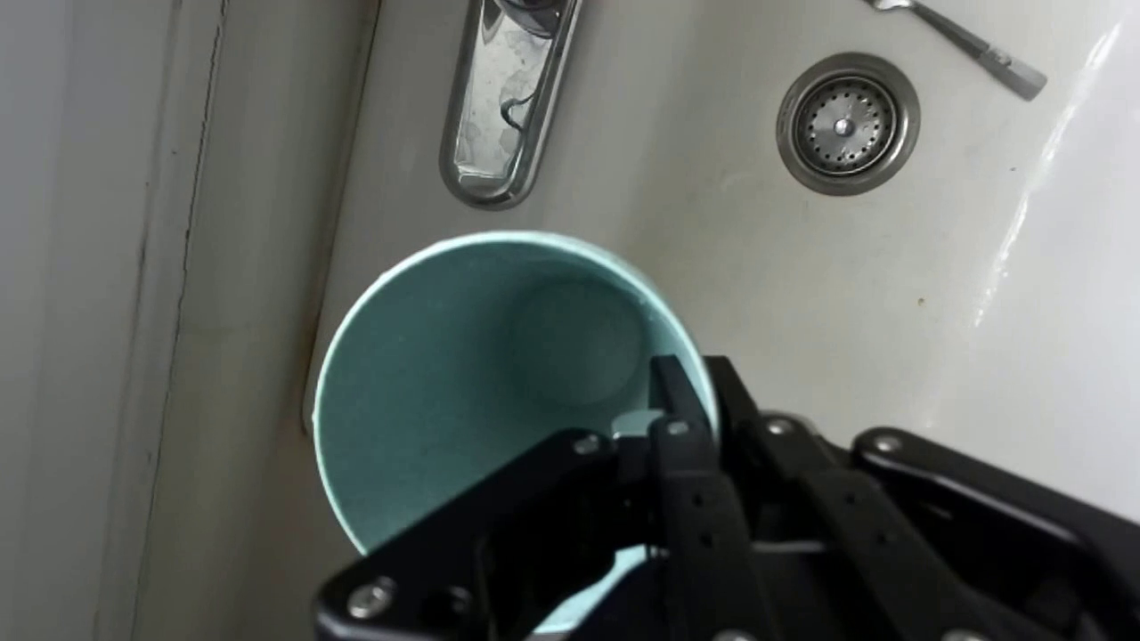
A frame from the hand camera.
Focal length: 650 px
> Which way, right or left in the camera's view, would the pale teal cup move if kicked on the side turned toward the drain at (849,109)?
left
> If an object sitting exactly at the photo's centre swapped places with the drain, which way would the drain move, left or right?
left
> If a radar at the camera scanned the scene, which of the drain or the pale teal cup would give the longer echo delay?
the drain
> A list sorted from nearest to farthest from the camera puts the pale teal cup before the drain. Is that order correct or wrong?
correct
